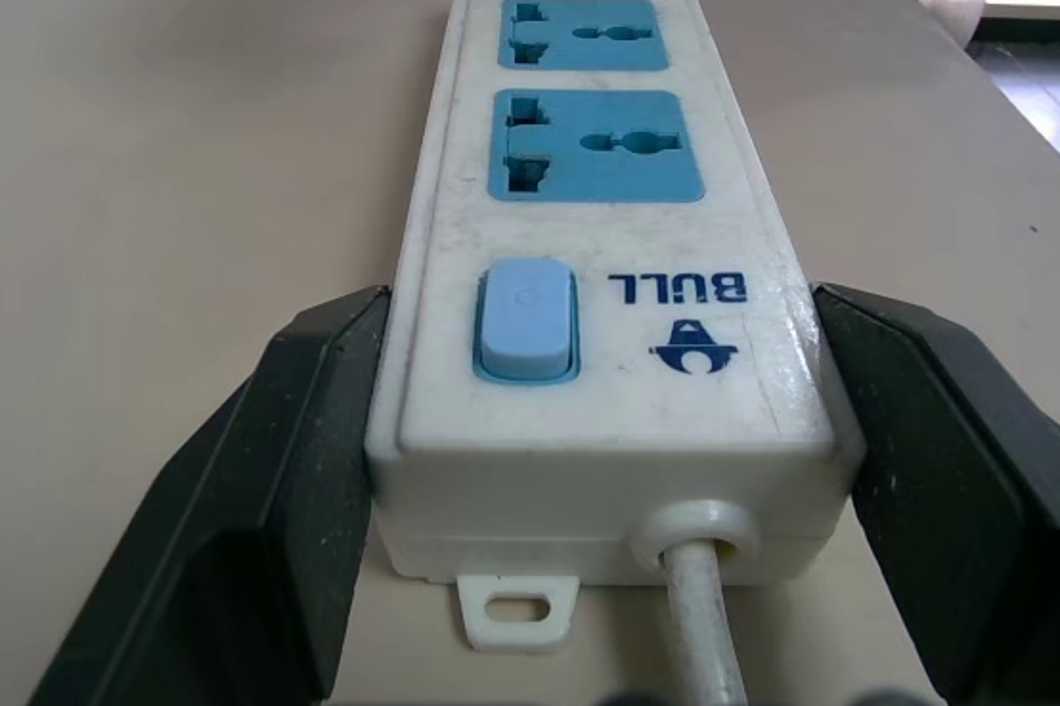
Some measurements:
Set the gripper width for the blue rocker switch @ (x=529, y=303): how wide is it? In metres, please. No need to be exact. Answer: 0.01 m
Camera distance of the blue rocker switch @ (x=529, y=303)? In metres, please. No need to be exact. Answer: 0.09 m
